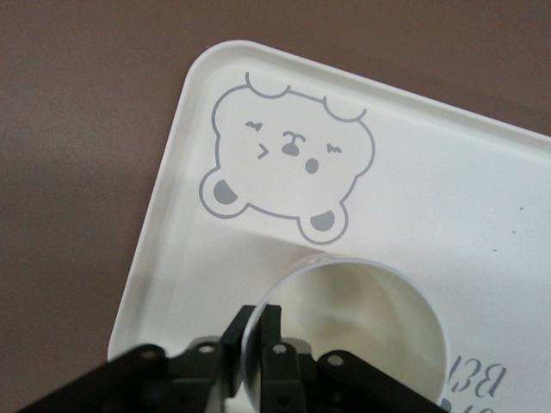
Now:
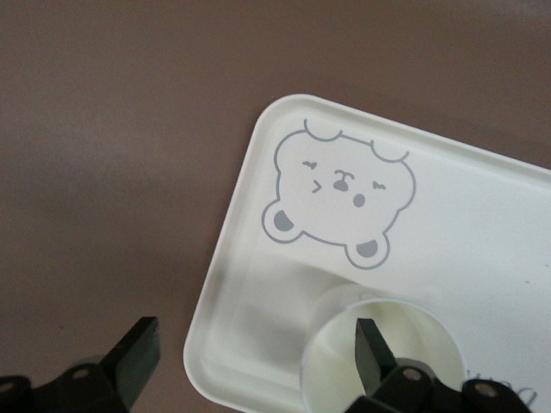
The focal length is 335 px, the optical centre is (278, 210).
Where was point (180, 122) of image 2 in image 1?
[96, 77]
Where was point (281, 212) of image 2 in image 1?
[222, 181]
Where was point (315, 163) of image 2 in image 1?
[260, 124]
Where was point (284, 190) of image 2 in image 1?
[225, 156]
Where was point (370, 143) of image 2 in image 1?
[323, 99]
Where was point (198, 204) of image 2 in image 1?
[123, 176]
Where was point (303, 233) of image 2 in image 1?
[249, 206]
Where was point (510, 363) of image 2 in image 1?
[479, 339]
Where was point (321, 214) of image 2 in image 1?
[269, 183]
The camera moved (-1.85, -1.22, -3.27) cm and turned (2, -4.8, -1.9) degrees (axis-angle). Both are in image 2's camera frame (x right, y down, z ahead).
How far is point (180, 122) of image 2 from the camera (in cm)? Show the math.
Same point in image 1: (96, 77)
Lens distortion: small
Without the rotation = (96, 77) rotated by (-2, 4.8, 1.9) degrees = (137, 90)
Disparity in x = 137 - 180 = -43 px
Pixels from centre = 137 - 278 = -141 px
Depth = (focal length · move right - pixels from centre · move ahead) / disparity = (335 · (-1.85) - (-141) · (-3.27)) / (-43) = (-619.75 - 461.07) / (-43) = -1080.82 / (-43) = 25.1 cm
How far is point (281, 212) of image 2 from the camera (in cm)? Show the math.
Same point in image 1: (222, 181)
Lens distortion: small
Without the rotation = (222, 181) rotated by (-2, 4.8, 1.9) degrees = (251, 192)
Disparity in x = 251 - 281 = -30 px
Pixels from centre = 251 - 278 = -27 px
Depth = (focal length · move right - pixels from centre · move ahead) / disparity = (335 · (-1.85) - (-27) · (-3.27)) / (-30) = (-619.75 - 88.29) / (-30) = -708.04 / (-30) = 23.6 cm
